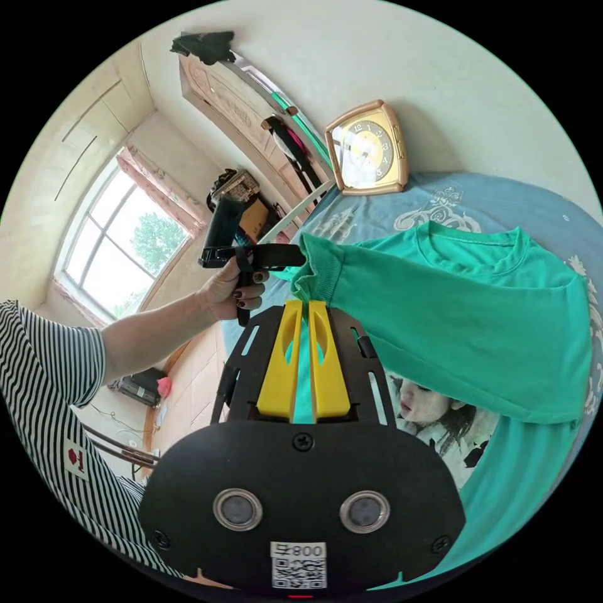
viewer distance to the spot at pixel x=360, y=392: 6.4cm.
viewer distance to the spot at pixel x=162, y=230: 241.7cm.
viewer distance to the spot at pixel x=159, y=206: 211.2cm.
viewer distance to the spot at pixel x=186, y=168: 204.7cm.
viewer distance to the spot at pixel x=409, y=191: 56.0cm.
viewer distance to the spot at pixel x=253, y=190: 205.5cm.
